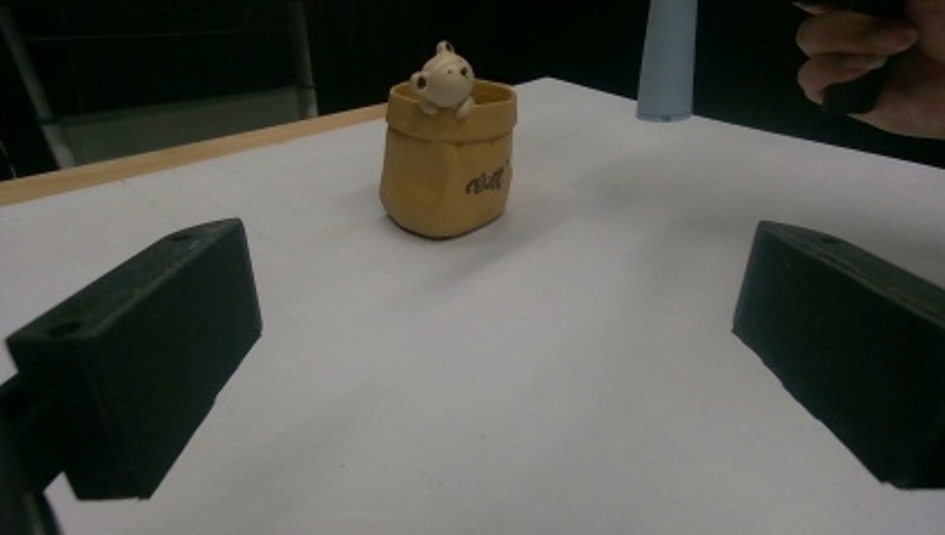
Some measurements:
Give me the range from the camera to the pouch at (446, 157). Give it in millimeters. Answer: 263 millimeters from the camera.
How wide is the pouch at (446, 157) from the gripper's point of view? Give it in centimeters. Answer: Looks like 7.2 centimeters.
